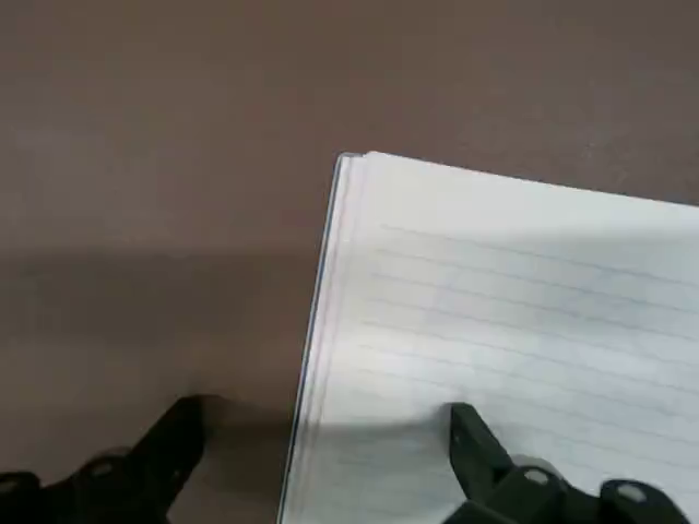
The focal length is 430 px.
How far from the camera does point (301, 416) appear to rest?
5.61 inches

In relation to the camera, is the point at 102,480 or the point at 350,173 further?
the point at 350,173

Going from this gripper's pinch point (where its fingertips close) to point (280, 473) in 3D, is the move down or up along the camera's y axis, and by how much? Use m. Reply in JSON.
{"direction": "down", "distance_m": 0.021}

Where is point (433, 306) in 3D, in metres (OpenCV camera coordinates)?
(0.026, 0.012, 0.136)

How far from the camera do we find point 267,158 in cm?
13.9

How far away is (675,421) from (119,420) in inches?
7.33

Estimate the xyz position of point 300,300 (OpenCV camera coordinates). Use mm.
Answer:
(-17, 11, 142)

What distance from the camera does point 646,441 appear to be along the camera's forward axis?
0.448ft

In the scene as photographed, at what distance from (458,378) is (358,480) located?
0.05 metres

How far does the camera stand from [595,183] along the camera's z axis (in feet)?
0.45

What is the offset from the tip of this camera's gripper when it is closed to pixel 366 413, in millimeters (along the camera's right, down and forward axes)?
(13, -3, -16)

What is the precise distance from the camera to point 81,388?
0.481 ft

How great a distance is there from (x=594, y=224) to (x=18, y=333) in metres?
0.20

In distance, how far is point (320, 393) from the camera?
0.461 feet

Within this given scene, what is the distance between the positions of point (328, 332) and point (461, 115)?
0.08 metres

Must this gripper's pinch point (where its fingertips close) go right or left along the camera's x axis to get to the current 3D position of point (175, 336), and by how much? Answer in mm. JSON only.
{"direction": "left", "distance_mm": 52}

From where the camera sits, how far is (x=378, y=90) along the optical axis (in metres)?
0.14

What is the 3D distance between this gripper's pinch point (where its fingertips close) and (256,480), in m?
0.04

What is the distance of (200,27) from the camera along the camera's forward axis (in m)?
0.14

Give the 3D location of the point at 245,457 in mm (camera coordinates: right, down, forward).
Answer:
(-37, 66, 146)

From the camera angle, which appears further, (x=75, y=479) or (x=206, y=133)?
(x=206, y=133)

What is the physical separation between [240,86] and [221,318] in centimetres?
7.7

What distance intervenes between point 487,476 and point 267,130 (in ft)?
0.40

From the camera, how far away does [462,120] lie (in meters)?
0.14

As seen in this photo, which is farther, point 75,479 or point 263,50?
point 263,50
